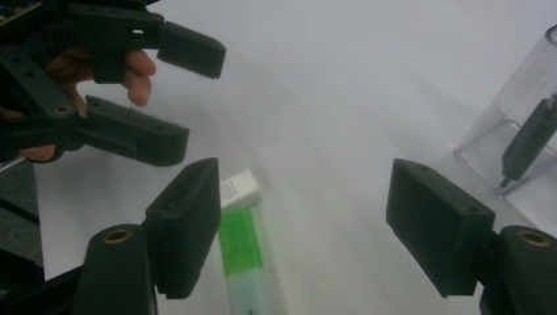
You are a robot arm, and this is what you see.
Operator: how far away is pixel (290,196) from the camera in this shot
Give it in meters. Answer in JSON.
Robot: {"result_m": 0.210}
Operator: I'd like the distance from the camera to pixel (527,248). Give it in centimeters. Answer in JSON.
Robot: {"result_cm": 5.8}
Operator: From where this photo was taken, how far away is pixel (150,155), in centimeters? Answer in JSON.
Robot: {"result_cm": 12.3}
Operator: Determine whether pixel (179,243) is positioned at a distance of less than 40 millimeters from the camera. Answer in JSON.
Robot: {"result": false}
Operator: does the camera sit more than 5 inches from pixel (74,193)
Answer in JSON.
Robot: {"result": true}
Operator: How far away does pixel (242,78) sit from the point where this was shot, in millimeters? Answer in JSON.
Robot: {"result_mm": 273}
